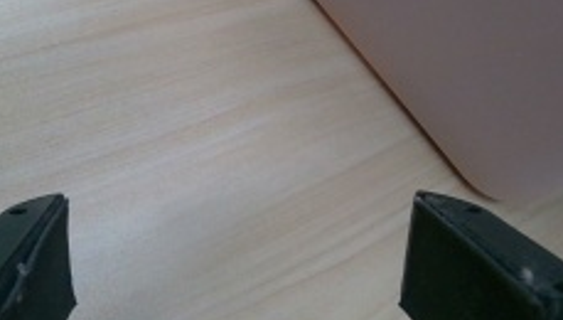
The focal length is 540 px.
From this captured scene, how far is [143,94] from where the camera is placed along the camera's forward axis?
0.611ft

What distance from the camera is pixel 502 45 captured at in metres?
0.20

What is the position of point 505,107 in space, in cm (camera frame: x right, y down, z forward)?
(7.6, -1.8, 20.3)

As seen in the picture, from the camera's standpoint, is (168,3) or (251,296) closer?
(251,296)

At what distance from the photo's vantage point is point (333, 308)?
6.88 inches

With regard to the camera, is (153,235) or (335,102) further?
(335,102)

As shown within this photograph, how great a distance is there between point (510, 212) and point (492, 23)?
3.19 inches

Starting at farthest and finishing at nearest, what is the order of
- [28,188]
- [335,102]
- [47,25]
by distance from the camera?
1. [335,102]
2. [47,25]
3. [28,188]

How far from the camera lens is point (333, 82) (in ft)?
0.76

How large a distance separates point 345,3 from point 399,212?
9.2 cm

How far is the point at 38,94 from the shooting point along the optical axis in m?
0.17

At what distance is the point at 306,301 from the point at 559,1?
0.387 ft

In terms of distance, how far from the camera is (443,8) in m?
0.21

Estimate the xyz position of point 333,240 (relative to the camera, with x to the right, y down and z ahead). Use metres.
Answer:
(0.017, 0.028, 0.188)

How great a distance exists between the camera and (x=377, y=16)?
0.23 m

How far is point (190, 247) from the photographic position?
16.4cm

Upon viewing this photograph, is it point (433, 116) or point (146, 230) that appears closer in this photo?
point (146, 230)

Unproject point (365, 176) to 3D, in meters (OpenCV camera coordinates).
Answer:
(0.031, 0.006, 0.212)

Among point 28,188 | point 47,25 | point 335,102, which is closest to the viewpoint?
point 28,188

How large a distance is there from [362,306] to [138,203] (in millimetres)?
81

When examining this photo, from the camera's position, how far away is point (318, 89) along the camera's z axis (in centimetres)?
22.6

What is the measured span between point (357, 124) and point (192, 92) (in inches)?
2.73
